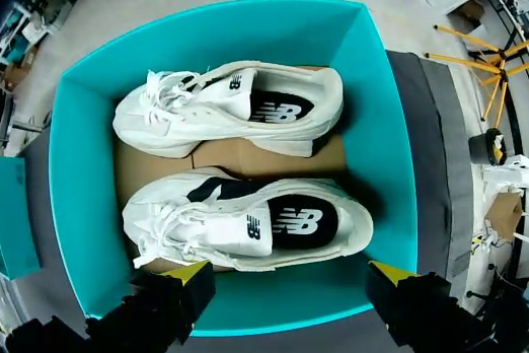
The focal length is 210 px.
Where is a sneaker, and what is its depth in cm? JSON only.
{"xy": [198, 215], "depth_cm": 17.8}
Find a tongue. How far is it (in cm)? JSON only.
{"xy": [229, 93], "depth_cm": 17.1}
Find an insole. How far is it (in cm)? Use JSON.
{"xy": [303, 220], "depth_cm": 23.4}
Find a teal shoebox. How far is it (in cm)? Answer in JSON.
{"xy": [281, 30], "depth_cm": 19.4}
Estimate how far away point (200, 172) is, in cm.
23.5
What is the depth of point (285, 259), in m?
0.194
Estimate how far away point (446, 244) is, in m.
0.330
